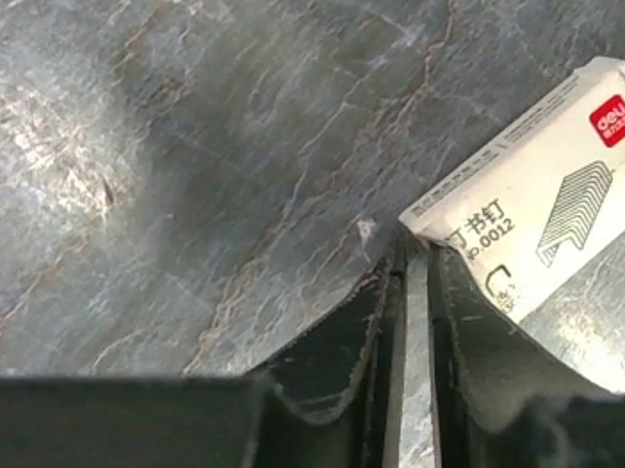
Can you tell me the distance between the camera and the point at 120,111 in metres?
0.134

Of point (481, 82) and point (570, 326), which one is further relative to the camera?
point (570, 326)

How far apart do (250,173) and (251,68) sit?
2.1 cm

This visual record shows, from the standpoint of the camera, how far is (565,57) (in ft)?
0.471

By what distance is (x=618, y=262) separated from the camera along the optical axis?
16.3 centimetres

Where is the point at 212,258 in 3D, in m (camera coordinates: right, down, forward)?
(-0.020, 0.005, 0.147)

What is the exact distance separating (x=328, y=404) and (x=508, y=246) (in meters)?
0.076

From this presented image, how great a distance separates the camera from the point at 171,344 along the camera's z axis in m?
0.151

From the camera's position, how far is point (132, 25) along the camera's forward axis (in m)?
0.130

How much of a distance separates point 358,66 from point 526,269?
5.4 cm

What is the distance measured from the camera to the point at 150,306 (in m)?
0.148

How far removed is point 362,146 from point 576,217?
0.154 feet

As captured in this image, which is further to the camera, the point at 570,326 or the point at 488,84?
the point at 570,326

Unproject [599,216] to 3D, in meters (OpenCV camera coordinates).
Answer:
(0.060, -0.003, 0.140)

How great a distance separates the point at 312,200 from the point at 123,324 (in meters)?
0.045

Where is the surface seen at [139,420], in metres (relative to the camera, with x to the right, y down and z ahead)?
(-0.008, 0.009, 0.036)

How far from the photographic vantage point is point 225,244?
5.74 inches

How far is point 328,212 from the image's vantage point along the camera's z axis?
147 mm

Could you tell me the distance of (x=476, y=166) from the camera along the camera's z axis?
0.465 feet

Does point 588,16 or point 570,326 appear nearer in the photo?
point 588,16

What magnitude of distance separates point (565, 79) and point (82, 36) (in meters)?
0.097
